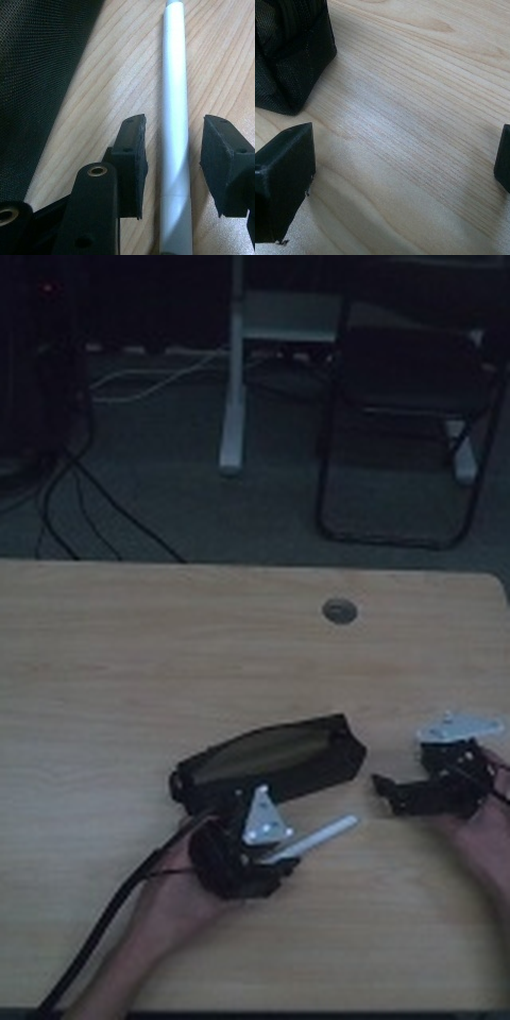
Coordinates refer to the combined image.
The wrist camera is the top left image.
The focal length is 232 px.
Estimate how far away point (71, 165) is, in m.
0.110
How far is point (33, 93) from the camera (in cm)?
9.8
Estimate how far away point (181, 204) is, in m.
0.094
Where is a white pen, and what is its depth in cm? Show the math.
Position in the image: (174, 106)
Opposite edges: (161, 127), (187, 127)
Apparent size = 187 - 161 = 26 px
Real size ≈ 1.2 cm
Depth = focal length * real size / apparent size = 232 * 1.2 / 26 = 10.7 cm
